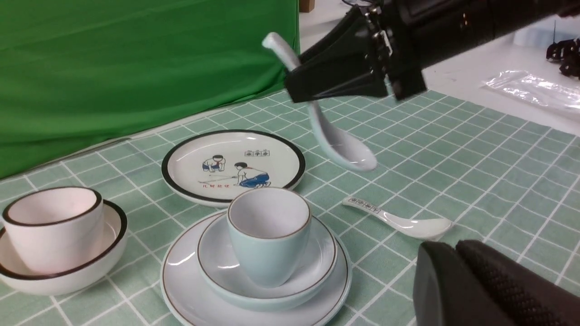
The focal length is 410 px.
Operator: Depth check: is the pale round plate at (226,162) closer to or farther from the camera than the pale blue handleless cup at (268,211) is? Select closer or farther.
[a] farther
[b] closer
Robot: [a] farther
Operator: Would you say the pale blue handleless cup at (268,211) is narrower than 1.3 in?
[a] No
[b] Yes
Robot: [a] No
Operator: The pale round plate at (226,162) won't move. To reach it, does the pale blue handleless cup at (268,211) go up or down in the image?
[a] up
[b] down
Robot: [a] up
